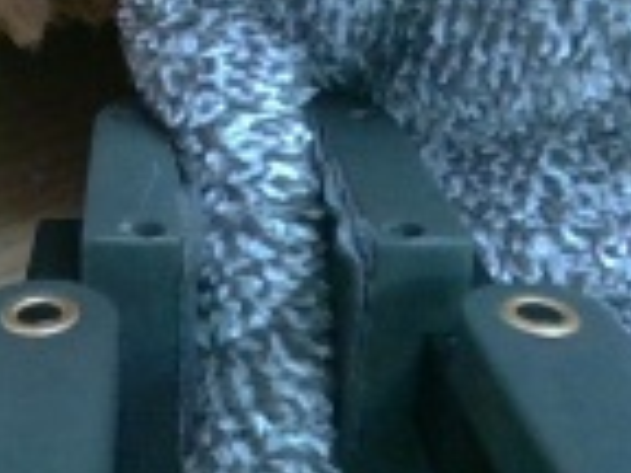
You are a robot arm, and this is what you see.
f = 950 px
> Estimate the camera's range to the point at (558, 107). Answer in a sentence.
That's 11.1cm.
> How much distance separates the camera from the point at (273, 146)? Tell me briefly.
About 9.8cm from the camera.
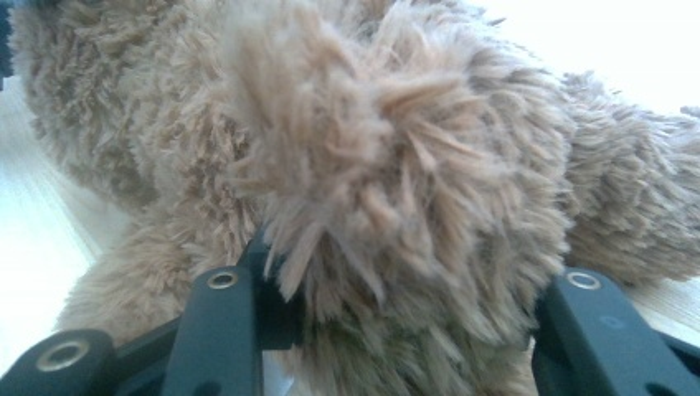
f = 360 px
> Estimate the camera's range to the point at (444, 139). Answer in a sentence.
That's 6.7cm.
> How much distance separates the camera from the point at (444, 289)? Tell me briefly.
About 6.7cm from the camera.
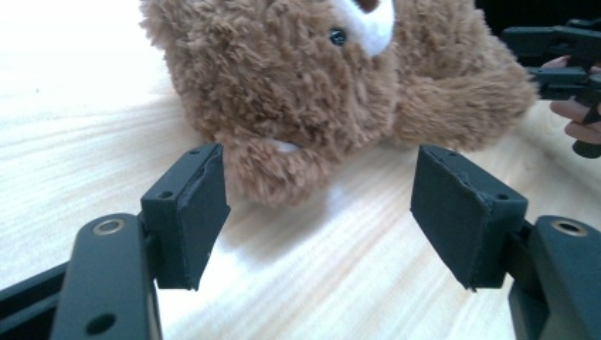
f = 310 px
> Estimate the camera's range to the point at (254, 285). Answer in a sentence.
That's 16.5cm.
> How much distance separates the camera from the point at (67, 155)? Tell me briefly.
About 17.4cm from the camera.
